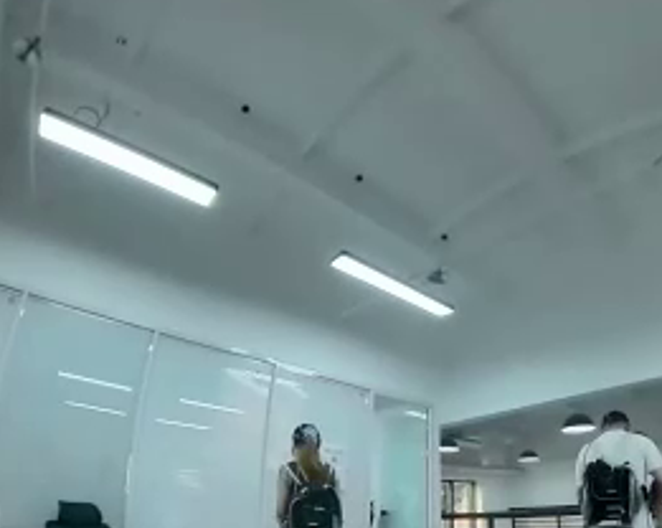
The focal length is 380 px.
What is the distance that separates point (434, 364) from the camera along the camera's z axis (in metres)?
4.83

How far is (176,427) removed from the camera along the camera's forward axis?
3.08 metres

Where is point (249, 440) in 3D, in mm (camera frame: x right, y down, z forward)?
(-791, 1453, 3310)

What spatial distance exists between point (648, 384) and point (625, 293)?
986 millimetres

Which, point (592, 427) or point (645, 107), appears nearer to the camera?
point (645, 107)

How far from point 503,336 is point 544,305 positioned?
24.72 inches

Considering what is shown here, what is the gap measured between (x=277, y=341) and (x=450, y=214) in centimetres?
204.7

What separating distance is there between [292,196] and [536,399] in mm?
3106

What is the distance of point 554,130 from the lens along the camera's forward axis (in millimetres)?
2778

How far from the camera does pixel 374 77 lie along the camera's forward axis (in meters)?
2.89

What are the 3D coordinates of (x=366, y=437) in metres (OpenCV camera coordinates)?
(0.278, 1.790, 3.851)

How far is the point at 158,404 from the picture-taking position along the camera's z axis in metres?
3.11

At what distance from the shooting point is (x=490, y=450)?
16.318 feet

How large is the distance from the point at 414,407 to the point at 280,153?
3.14 meters

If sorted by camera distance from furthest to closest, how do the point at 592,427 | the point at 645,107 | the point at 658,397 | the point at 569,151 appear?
the point at 592,427, the point at 658,397, the point at 569,151, the point at 645,107

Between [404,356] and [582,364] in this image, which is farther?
[404,356]

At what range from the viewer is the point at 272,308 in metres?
4.04

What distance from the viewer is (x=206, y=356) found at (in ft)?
11.46

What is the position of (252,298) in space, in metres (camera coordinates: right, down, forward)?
(-0.752, 0.307, 3.977)

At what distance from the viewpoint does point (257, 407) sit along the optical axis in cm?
349.3

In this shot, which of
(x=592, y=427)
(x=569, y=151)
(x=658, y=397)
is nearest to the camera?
(x=569, y=151)

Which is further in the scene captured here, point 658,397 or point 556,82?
point 658,397

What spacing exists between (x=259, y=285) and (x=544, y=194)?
281.4cm
